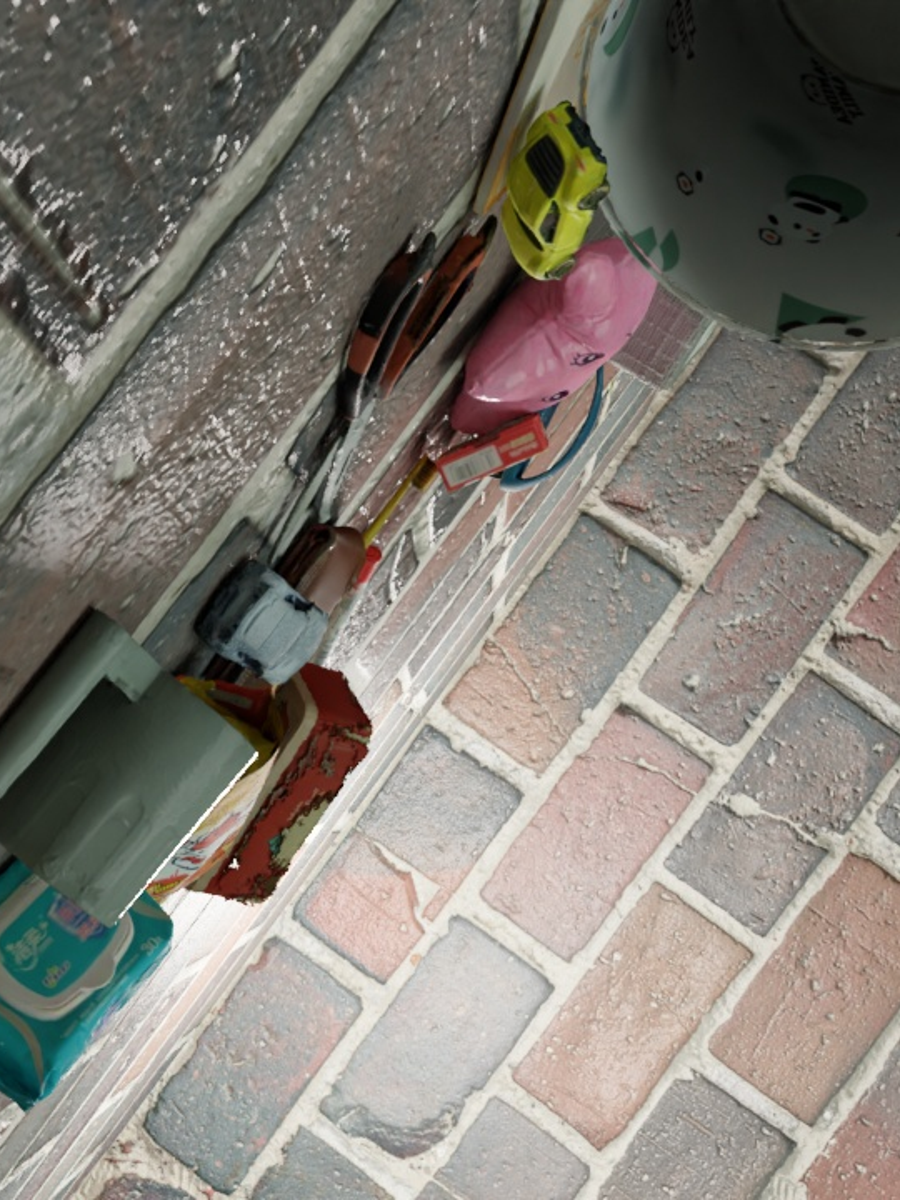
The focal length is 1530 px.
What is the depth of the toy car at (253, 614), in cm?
85.9
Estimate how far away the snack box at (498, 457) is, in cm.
109.4
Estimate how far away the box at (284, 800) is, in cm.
105.8
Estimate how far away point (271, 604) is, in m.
0.933
